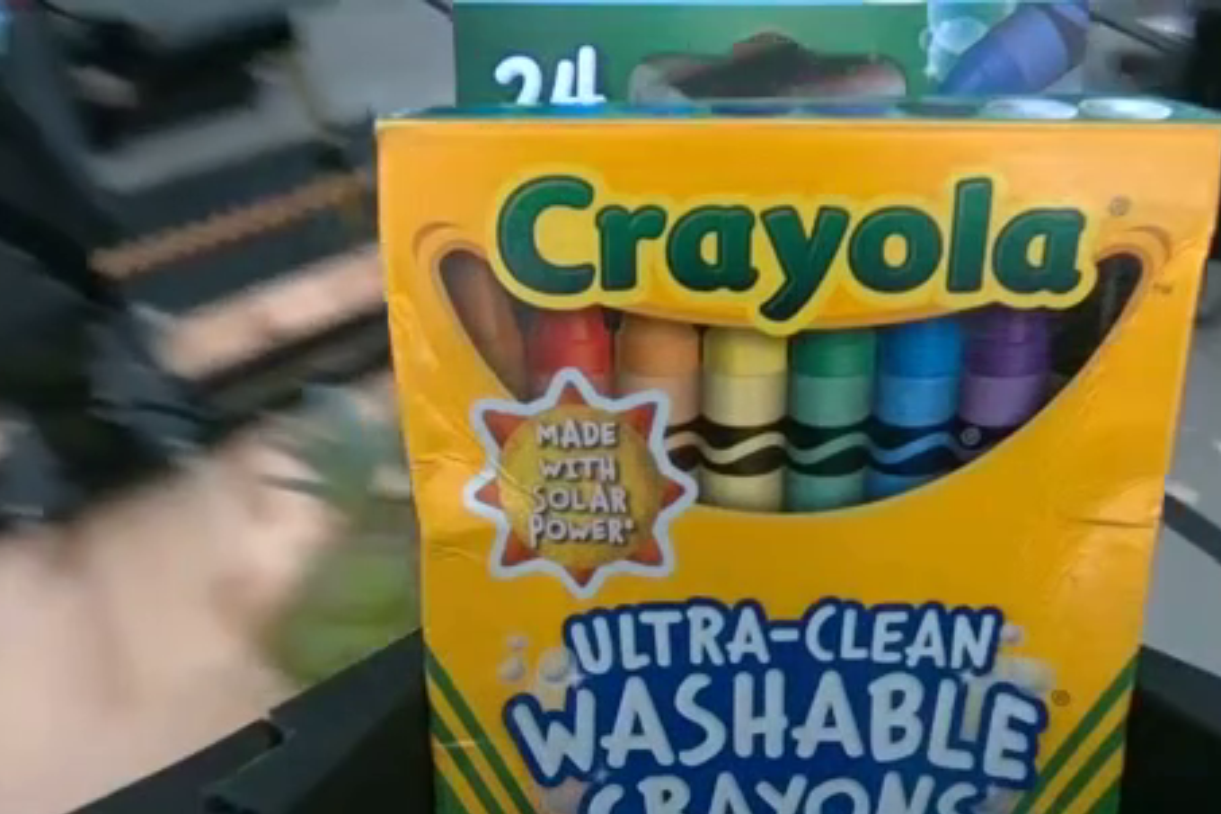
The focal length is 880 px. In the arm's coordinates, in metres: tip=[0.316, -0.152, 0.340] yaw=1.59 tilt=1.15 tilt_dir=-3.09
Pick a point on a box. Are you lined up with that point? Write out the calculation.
Box: at (785, 513)
Where the gripper would land, going straight down: (766, 641)
Offset right in the image ≈ 0.002 m
Offset up in the image ≈ -0.013 m (as if seen from straight overhead; perspective puts the point's pixel above the landing spot)
Image right, in the arm's axes = (cos(yaw), sin(yaw)) = (cos(1.59), sin(1.59)) = (-0.019, 1.000)
Image up, in the arm's axes = (-sin(yaw), cos(yaw)) = (-1.000, -0.019)
Move = offset right * image right + offset up * image up = 0.002 * (-0.019, 1.000) + (-0.013) * (-1.000, -0.019) = (0.013, 0.002) m
New position = tip + move = (0.316, -0.152) + (0.013, 0.002) = (0.329, -0.150) m
Length of the move = sqrt(0.013^2 + 0.002^2) = 0.013 m
Lined up (within 0.02 m)? 0.013 < 0.02, so yes
